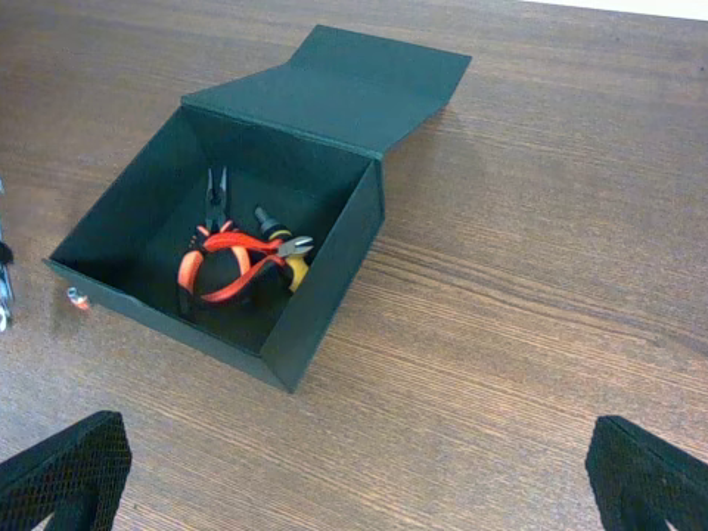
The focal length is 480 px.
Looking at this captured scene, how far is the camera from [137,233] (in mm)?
436

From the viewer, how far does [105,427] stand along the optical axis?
88 mm

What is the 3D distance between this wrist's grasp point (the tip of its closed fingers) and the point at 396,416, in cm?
27.5

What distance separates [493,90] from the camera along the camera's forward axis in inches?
20.33

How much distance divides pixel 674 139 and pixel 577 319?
228 millimetres

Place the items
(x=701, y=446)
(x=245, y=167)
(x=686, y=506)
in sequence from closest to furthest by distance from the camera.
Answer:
(x=686, y=506)
(x=701, y=446)
(x=245, y=167)

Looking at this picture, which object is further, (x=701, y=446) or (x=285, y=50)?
(x=285, y=50)

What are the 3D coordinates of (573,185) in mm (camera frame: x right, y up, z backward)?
(205, 75, -444)

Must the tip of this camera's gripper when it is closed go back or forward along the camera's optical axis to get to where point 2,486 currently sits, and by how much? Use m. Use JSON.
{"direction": "back", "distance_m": 0.030}

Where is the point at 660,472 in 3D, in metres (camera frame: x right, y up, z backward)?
(0.047, -0.032, -0.073)

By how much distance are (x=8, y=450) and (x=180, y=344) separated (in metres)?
0.151

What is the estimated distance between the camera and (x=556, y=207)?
1.424ft

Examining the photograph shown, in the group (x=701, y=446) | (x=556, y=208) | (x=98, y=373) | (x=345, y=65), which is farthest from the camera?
(x=345, y=65)

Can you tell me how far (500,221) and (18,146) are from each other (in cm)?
54.1

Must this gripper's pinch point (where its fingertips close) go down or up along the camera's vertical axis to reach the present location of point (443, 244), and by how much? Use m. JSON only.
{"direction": "up", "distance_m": 0.054}

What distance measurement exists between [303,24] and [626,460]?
63.9cm

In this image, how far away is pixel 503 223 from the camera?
431mm

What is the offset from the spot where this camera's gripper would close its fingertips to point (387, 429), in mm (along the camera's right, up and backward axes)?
(24, -87, -258)

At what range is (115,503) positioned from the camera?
0.093m

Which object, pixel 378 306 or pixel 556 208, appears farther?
pixel 556 208

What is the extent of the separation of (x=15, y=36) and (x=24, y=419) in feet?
1.846

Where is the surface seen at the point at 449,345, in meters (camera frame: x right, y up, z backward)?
(0.076, -0.064, -0.380)

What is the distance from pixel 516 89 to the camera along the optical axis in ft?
1.687

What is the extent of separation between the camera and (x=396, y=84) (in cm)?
53.5

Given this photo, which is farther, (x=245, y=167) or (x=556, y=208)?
(x=245, y=167)

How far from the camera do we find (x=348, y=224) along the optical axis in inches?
14.35

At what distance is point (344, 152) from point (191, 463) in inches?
10.52
